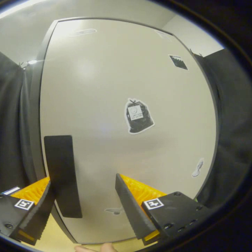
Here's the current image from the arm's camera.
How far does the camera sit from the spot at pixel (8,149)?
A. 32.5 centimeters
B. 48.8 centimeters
B
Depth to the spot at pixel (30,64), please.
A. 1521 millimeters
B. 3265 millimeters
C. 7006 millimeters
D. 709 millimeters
D
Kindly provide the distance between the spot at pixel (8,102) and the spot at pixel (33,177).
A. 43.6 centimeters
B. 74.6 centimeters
B
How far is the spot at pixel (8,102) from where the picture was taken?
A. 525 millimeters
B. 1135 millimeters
A
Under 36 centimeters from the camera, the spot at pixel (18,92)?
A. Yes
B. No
B
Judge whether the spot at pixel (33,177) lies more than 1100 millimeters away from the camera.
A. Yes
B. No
B
